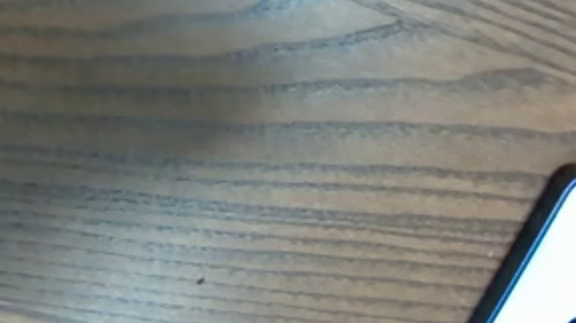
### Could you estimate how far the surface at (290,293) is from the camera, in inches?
About 8.7 inches from the camera.

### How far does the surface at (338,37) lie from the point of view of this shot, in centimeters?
19.1 centimeters, roughly.

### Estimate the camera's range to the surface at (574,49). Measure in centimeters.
Its depth is about 21.4 centimeters.

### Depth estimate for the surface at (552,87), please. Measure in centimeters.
It's 21.7 centimeters away.

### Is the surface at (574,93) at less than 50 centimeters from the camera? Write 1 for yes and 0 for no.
1

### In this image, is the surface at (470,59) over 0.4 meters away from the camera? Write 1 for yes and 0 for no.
0

